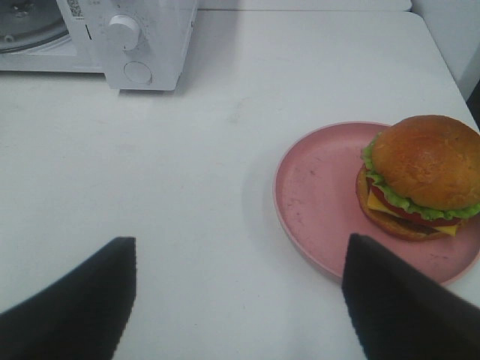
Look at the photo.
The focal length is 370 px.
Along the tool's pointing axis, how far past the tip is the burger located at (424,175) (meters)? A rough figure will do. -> Estimated 0.19 m.
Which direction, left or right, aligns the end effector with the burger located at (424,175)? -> My answer: right.
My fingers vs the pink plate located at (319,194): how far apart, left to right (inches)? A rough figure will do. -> 4 in right to line up with the pink plate located at (319,194).
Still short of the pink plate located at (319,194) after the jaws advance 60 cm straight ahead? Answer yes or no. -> no
